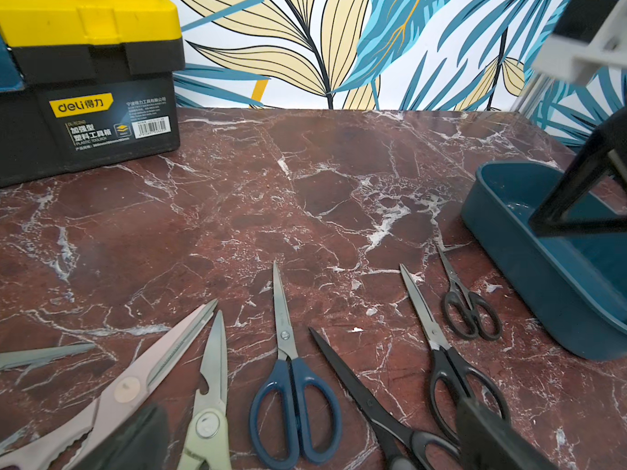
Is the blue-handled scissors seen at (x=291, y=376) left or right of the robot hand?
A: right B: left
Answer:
B
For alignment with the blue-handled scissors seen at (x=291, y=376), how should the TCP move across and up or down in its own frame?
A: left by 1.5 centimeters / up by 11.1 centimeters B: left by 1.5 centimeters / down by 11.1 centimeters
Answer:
B
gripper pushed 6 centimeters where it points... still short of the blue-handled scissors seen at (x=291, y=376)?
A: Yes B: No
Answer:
A
